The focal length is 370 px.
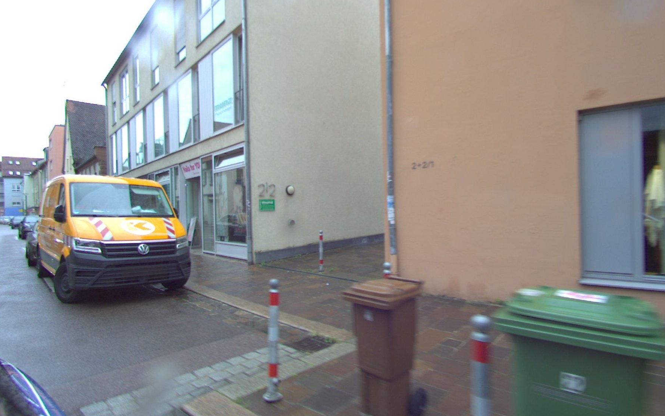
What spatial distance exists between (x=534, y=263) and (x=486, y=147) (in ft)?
5.82

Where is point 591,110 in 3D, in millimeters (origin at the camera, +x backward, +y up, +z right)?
(-4953, 1256, 3437)

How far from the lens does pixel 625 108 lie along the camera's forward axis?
15.6 feet

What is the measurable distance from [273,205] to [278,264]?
1531 millimetres

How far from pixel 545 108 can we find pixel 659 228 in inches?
83.3

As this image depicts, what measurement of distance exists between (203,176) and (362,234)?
18.7 feet

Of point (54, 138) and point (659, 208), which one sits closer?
point (659, 208)

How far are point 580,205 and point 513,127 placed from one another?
1.36m

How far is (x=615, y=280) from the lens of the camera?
15.9ft

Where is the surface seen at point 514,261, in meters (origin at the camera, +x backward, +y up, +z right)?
(-5.41, -0.76, 2.64)

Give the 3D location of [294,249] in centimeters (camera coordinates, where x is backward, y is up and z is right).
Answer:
(-1038, -114, -108)

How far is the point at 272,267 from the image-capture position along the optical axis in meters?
9.76

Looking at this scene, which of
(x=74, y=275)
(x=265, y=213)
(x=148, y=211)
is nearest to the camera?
(x=74, y=275)

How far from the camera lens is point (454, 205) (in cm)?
596

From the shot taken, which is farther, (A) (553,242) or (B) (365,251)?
(B) (365,251)

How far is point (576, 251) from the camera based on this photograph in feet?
16.2

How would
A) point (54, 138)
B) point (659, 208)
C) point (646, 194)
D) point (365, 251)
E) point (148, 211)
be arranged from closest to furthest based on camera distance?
point (646, 194) < point (659, 208) < point (148, 211) < point (365, 251) < point (54, 138)

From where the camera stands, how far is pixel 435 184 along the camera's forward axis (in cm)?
614

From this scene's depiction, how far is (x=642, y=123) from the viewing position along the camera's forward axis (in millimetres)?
4642

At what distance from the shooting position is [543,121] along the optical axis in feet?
17.0

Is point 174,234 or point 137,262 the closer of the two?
point 137,262

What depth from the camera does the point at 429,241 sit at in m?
6.23

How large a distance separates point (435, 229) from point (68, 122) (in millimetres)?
42616
